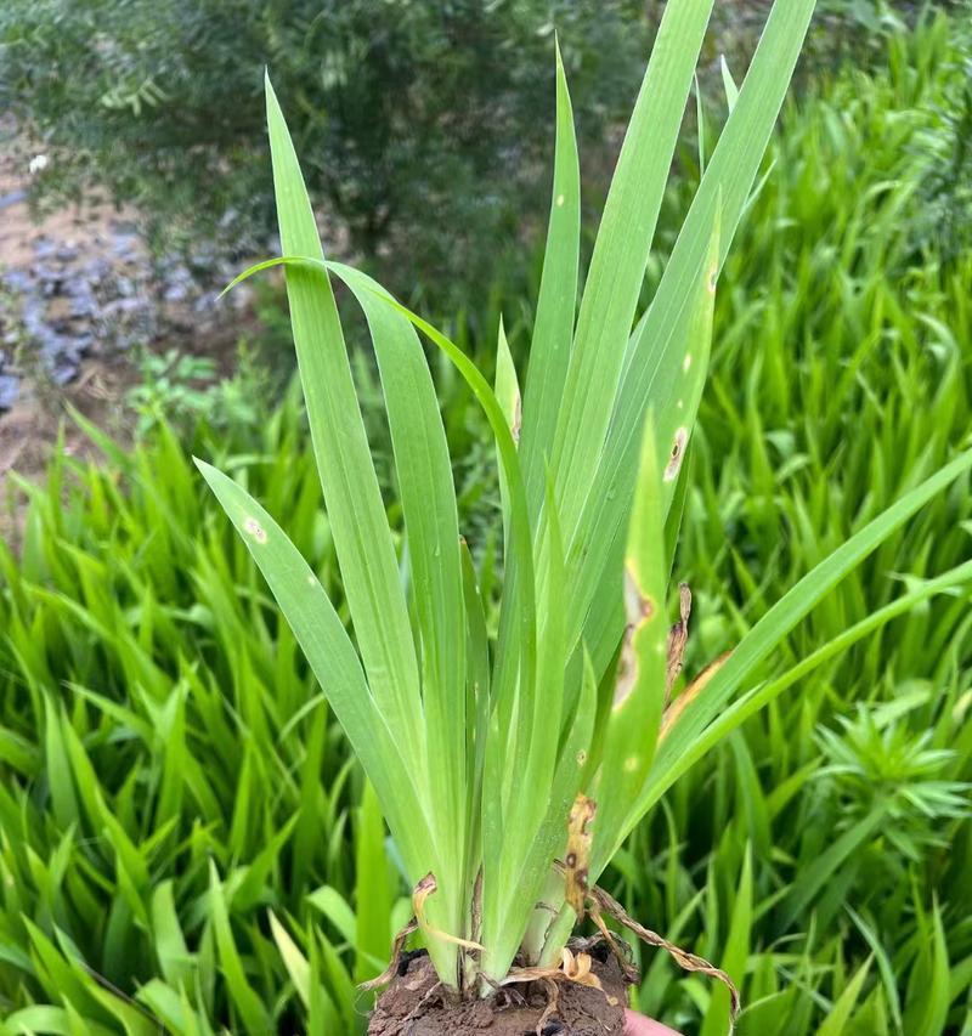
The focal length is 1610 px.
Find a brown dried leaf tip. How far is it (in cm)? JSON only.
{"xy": [678, 640], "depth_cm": 55.0}
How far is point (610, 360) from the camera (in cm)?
53.6
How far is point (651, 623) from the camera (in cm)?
46.3
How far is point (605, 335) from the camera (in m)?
0.54
